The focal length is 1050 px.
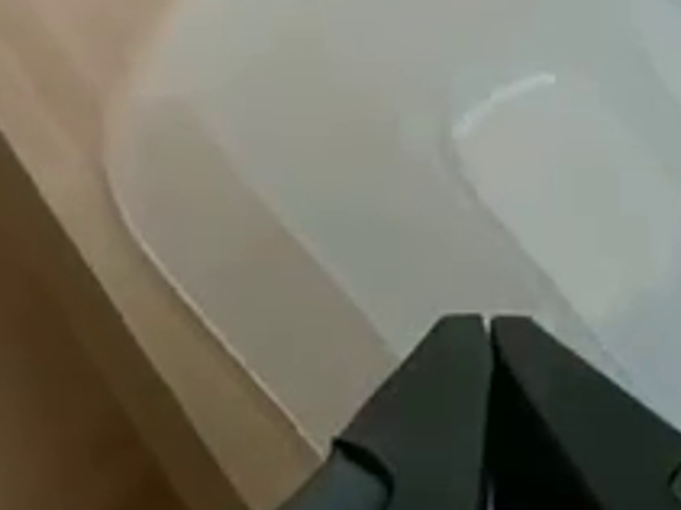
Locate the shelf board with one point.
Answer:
(14, 82)

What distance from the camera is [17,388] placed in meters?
0.177

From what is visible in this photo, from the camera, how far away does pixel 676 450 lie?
0.242ft

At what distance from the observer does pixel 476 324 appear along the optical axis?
10.4 centimetres

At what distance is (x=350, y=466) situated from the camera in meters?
0.072
